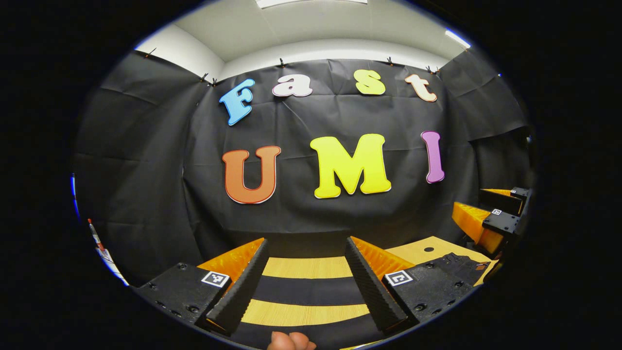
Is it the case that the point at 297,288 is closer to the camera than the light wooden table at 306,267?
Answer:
yes
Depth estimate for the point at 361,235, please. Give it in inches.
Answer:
23.8 inches
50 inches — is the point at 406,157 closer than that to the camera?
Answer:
yes
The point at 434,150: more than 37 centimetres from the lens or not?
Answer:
yes
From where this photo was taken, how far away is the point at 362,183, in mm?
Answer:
599 millimetres
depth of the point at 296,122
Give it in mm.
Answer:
633 millimetres
